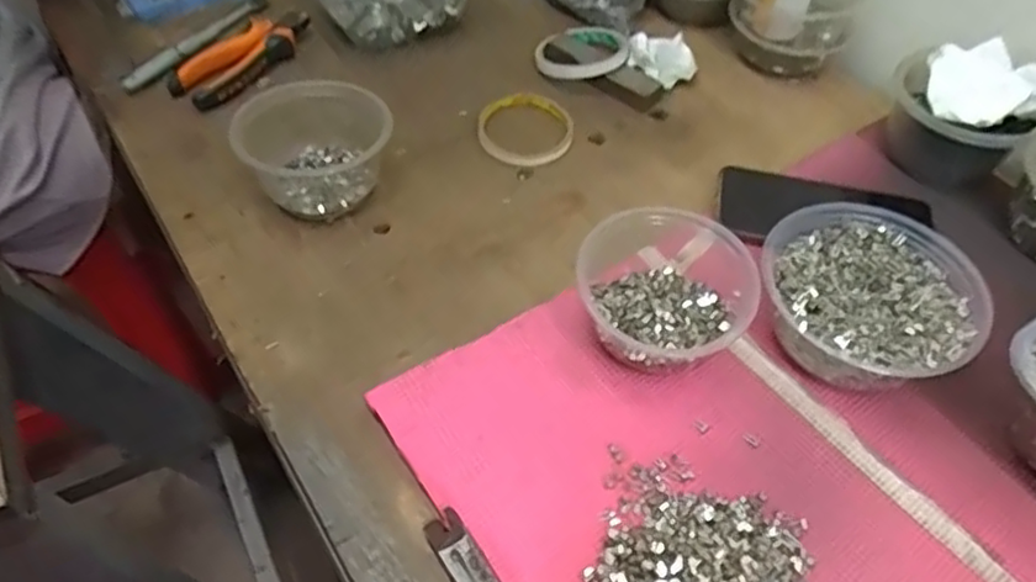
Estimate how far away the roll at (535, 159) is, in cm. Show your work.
Edge pixels: (476, 130), (573, 130)
True size ≈ 8.5 cm
Size in the image = 573 - 476 = 97 px
Focal length ≈ 760 px
Depth = focal length × true size / size in the image = 760 × 8.5 / 97 = 66.6 cm
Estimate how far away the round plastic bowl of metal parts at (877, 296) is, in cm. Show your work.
Edge pixels: (766, 293), (990, 293)
True size ≈ 14.9 cm
Size in the image = 990 - 766 = 224 px
Depth = focal length × true size / size in the image = 760 × 14.9 / 224 = 50.6 cm
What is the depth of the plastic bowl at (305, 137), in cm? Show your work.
Edge pixels: (228, 130), (393, 130)
True size ≈ 13.0 cm
Size in the image = 393 - 228 = 165 px
Depth = focal length × true size / size in the image = 760 × 13.0 / 165 = 59.9 cm
